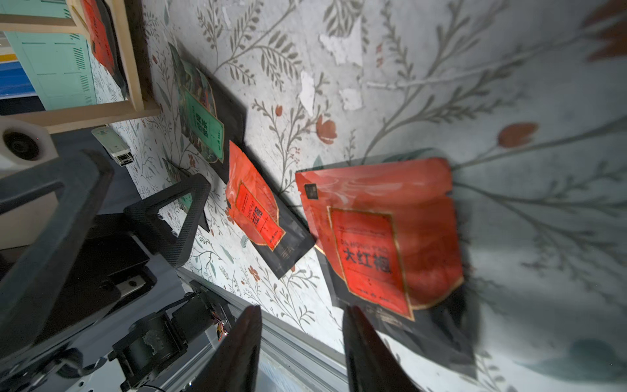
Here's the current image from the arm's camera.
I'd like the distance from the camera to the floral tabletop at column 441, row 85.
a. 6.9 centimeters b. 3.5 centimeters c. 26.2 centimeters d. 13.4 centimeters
a.
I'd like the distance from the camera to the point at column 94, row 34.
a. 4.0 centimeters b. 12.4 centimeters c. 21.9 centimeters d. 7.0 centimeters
c.
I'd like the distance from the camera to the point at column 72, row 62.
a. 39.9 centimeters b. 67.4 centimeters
a.
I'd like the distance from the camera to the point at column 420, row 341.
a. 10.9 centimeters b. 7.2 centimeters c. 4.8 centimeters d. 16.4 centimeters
a.
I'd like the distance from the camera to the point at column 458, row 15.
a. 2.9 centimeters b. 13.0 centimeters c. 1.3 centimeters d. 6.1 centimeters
d.
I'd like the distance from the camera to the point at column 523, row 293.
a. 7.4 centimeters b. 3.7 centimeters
a.
